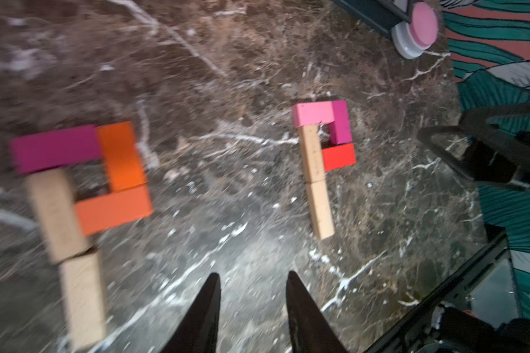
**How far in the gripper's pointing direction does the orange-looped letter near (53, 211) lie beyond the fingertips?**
approx. 7.9 cm

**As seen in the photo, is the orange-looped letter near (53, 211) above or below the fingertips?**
above

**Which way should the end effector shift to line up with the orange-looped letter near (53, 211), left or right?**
left

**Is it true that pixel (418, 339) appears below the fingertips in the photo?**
yes

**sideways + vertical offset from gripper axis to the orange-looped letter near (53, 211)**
left by 17.3 cm and down by 2.3 cm

